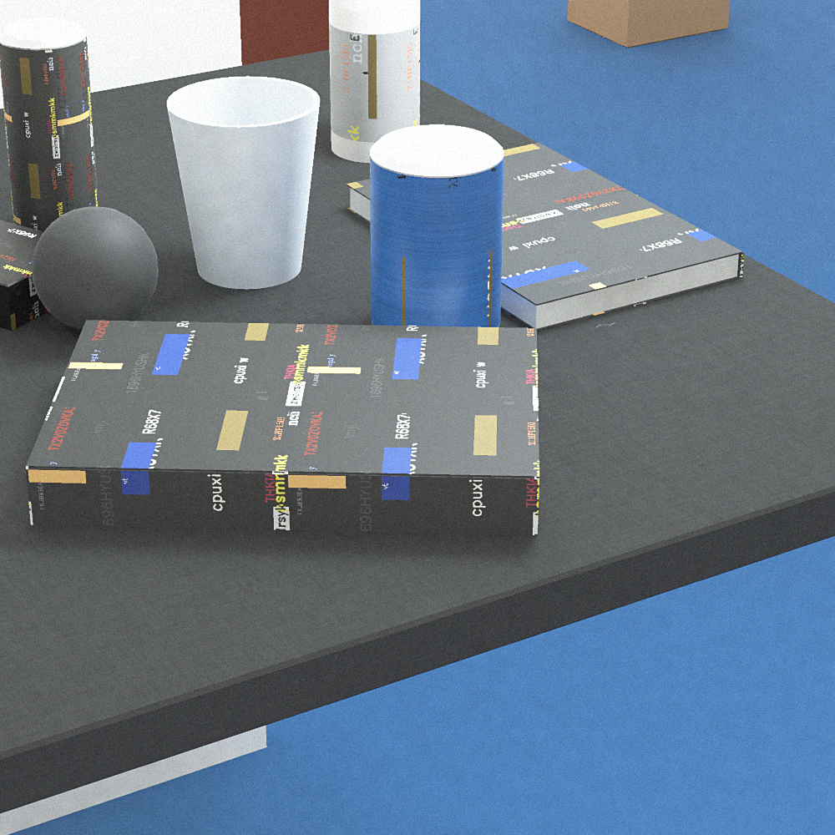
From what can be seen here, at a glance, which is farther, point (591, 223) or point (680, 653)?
point (680, 653)

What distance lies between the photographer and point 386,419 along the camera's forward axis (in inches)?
43.32

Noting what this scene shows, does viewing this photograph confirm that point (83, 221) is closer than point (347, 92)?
Yes

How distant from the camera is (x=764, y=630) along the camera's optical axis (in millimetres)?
2496

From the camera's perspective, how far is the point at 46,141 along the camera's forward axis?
1337 millimetres

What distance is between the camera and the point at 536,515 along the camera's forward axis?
3.468ft

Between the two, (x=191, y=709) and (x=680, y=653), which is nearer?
(x=191, y=709)

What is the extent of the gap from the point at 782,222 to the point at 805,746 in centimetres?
144.5

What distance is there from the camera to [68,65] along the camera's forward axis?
1.322m

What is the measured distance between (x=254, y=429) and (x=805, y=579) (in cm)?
160.6

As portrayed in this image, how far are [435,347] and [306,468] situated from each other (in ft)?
0.483

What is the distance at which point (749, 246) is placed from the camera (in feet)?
11.430

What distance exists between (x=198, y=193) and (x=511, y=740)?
1.139 metres

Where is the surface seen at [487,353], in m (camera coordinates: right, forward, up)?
(0.037, 1.168, 0.034)

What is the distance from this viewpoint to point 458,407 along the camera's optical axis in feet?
3.647

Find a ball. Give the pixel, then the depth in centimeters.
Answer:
[94, 267], 122.2 centimeters

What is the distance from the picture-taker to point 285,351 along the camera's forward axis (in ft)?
3.839

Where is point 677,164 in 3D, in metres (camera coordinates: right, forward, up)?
(0.447, 3.808, 0.435)
